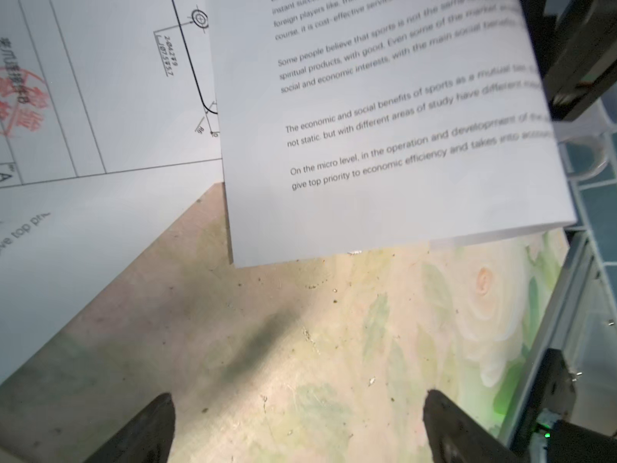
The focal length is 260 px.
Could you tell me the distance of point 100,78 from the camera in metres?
0.107

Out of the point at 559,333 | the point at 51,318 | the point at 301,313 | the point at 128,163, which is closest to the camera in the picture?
the point at 51,318

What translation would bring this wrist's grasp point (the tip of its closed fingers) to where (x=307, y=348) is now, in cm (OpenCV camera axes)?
(0.4, 0.4, 5.2)

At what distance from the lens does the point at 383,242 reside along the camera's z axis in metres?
0.109

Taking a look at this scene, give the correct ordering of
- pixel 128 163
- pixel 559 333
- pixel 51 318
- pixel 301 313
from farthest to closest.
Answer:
pixel 559 333
pixel 301 313
pixel 128 163
pixel 51 318

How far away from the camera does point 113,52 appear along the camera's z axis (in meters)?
0.111

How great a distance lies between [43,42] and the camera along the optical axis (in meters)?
0.099

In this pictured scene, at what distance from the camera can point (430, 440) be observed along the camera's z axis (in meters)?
0.084

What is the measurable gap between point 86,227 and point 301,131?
0.312 feet

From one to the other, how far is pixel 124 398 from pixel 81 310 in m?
0.037

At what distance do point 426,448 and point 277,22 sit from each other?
269 millimetres

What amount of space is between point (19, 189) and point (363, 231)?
5.06 inches

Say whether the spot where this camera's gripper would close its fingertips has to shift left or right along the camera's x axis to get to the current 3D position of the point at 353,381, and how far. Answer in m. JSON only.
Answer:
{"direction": "right", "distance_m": 0.033}

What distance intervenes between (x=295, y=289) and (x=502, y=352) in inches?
9.46

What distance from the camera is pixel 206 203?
0.404 ft

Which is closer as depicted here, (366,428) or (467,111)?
(467,111)

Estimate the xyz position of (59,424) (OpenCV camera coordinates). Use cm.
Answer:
(-8.9, 6.5, 8.4)

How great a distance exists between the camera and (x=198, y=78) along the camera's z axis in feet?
0.421

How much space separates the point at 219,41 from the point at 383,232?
0.398 feet

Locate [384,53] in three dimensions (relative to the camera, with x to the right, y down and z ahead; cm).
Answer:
(3.2, -7.1, 11.8)

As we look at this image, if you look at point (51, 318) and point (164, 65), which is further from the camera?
point (164, 65)

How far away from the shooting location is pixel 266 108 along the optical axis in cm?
12.7

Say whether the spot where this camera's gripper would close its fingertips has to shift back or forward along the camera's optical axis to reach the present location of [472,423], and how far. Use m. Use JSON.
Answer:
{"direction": "back", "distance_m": 0.018}

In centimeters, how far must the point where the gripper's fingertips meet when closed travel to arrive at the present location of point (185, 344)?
5.5

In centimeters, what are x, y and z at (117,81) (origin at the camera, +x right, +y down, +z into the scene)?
(-8.1, -5.9, 11.0)

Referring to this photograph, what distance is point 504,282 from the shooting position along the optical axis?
26.9cm

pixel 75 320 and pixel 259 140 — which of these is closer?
pixel 75 320
